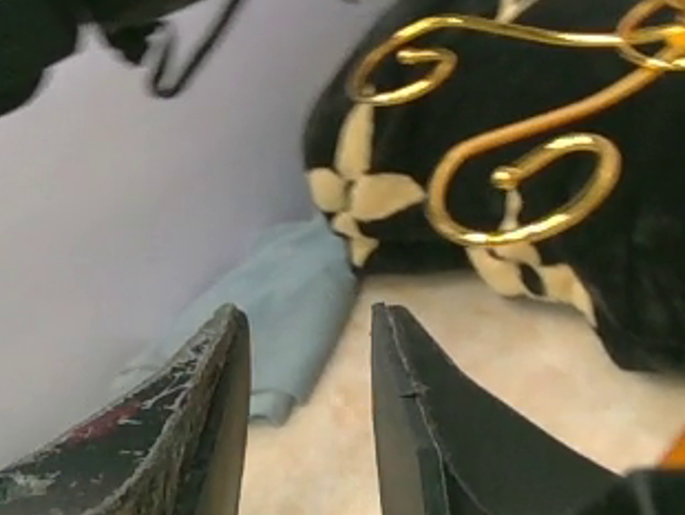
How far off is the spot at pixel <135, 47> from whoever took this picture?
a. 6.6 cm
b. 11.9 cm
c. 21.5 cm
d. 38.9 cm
d.

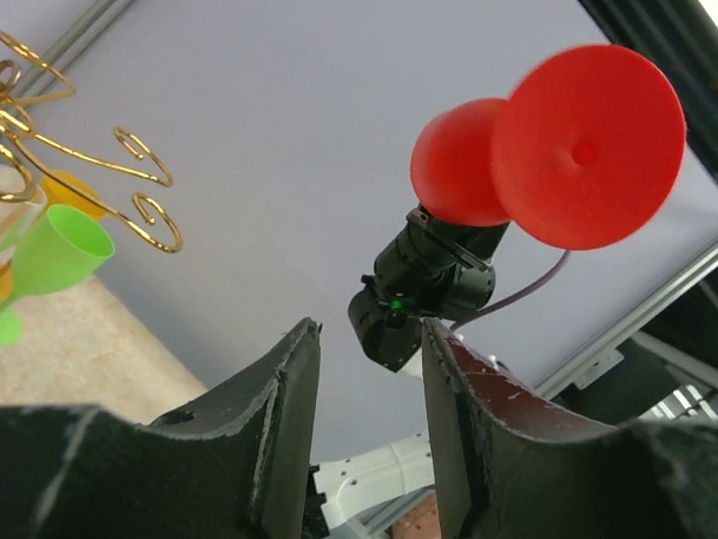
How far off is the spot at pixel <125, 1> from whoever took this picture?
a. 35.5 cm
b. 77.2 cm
b.

